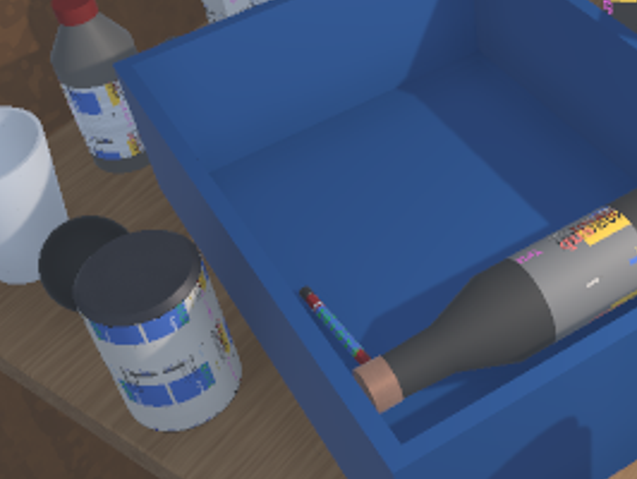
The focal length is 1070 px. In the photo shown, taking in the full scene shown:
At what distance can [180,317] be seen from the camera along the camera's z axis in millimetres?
618

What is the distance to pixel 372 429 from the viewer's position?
0.510m

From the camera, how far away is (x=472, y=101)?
0.852 metres

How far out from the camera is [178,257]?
0.632m

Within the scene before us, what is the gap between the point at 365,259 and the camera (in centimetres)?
75.1
